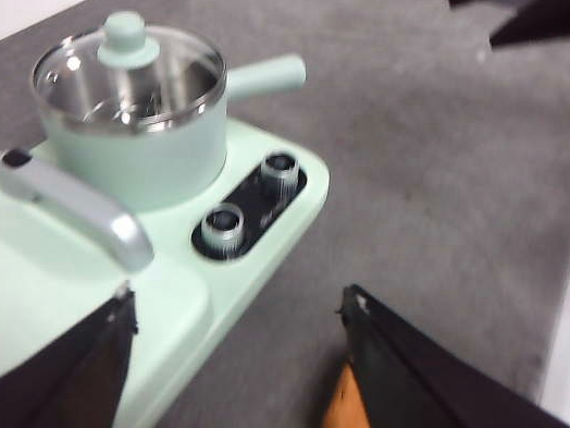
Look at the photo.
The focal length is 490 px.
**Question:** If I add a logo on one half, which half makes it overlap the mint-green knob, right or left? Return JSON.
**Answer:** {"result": "left"}

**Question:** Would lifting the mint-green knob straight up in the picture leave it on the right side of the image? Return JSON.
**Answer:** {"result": "no"}

